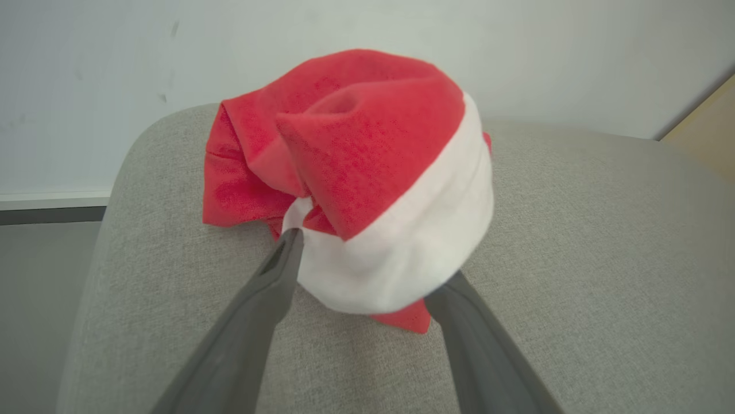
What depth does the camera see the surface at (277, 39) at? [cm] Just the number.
35

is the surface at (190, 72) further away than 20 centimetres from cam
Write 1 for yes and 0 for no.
1

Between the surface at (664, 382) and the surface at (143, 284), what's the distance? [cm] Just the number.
28

